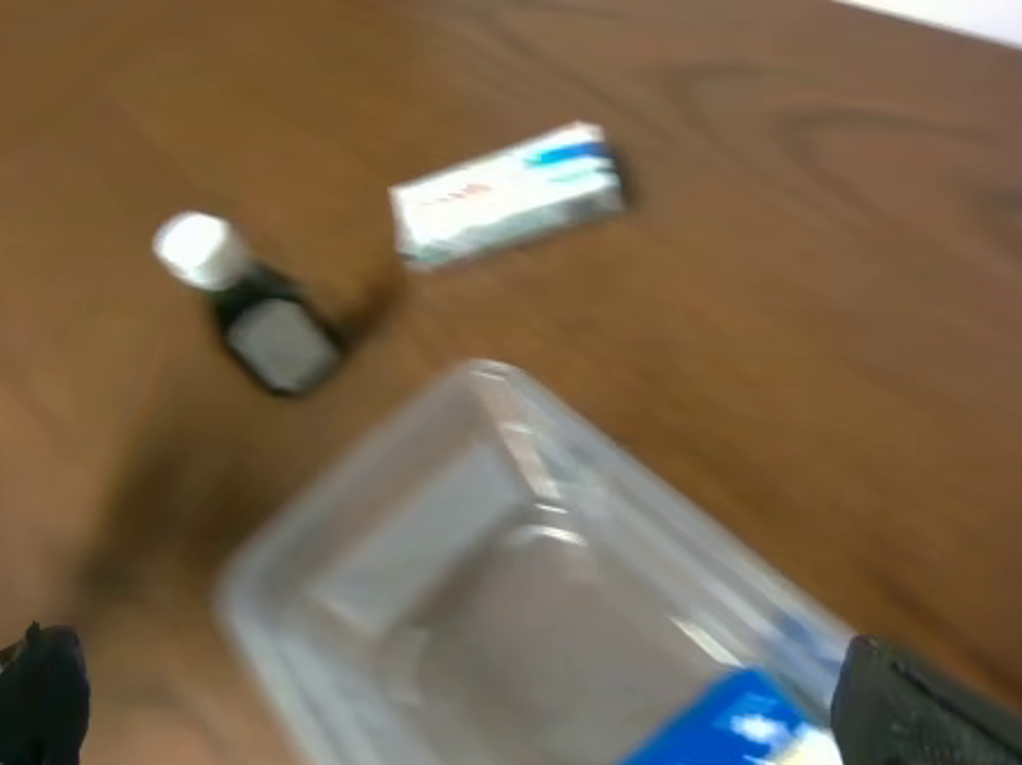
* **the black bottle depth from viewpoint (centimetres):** 40
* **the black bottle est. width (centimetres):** 4
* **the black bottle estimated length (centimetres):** 12
